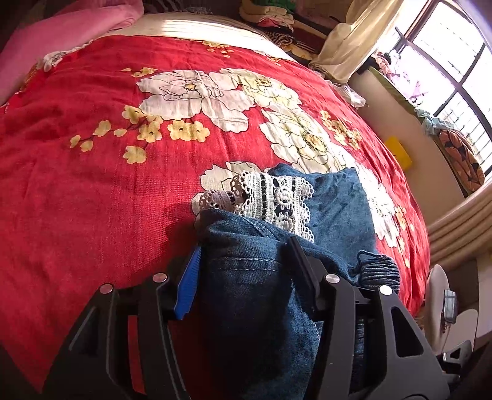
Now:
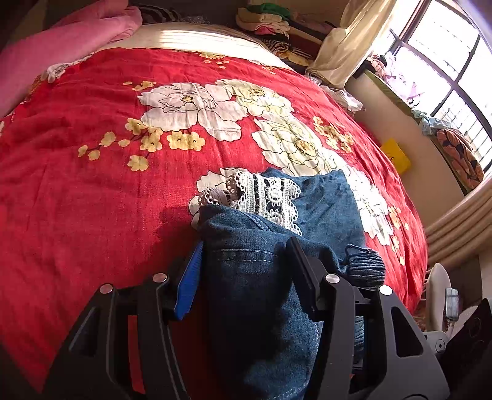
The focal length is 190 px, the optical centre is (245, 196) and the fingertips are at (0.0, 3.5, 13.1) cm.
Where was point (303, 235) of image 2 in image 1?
[315, 238]
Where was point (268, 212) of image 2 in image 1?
[277, 216]
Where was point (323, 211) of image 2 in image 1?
[336, 212]
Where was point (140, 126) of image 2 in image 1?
[138, 113]
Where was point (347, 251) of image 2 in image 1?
[360, 258]
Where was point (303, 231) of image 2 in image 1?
[316, 234]
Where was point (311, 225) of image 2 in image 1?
[323, 227]
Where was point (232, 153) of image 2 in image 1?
[238, 145]
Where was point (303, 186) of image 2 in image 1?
[316, 184]
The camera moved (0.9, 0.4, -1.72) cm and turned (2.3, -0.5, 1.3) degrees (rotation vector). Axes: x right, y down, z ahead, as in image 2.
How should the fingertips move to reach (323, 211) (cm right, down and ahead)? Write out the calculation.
In image 1: (336, 212)
Lens distortion: too large to triangulate
Depth ~ 18.0 cm
Right of the camera ~ 7.8 cm
Down from the camera ~ 1.5 cm
Offset = (right, down, depth) - fingertips = (7.8, 1.5, 18.0) - (0.0, 3.5, 13.1) = (7.8, -2.0, 4.9) cm
Would closing now pinch that exact spot? no
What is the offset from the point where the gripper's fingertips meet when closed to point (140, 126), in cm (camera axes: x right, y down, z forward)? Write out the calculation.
In image 1: (138, 113)
Lens distortion: too large to triangulate
Depth ~ 18.6 cm
Right of the camera ~ -12.2 cm
Down from the camera ~ -8.2 cm
Offset = (right, down, depth) - fingertips = (-12.2, -8.2, 18.6) - (0.0, 3.5, 13.1) = (-12.2, -11.7, 5.5) cm
Would closing now pinch that exact spot? no
